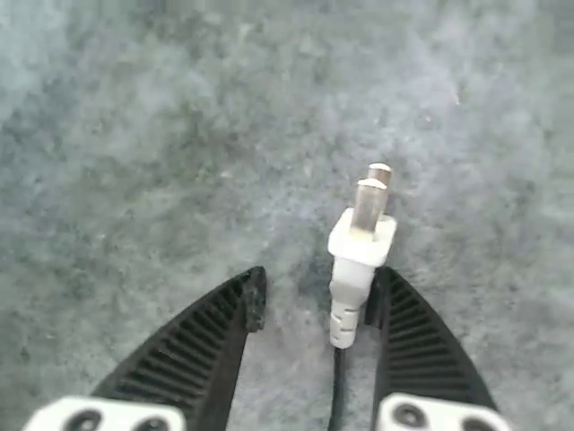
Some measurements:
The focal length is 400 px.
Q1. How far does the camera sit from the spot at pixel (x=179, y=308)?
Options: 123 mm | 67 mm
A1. 123 mm

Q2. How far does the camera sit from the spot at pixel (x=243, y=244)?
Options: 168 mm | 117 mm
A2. 117 mm

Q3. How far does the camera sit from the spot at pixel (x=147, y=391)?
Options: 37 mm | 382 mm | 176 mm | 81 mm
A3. 81 mm

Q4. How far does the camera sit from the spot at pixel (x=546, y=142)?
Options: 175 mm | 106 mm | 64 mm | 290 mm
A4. 106 mm

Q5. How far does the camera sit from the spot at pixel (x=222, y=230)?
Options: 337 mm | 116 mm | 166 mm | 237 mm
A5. 116 mm

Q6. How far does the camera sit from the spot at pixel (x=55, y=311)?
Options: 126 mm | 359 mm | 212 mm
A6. 126 mm

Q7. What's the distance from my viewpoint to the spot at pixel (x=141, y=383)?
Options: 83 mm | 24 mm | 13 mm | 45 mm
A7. 83 mm

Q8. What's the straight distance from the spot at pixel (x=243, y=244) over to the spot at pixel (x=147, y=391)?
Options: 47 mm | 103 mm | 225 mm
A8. 47 mm

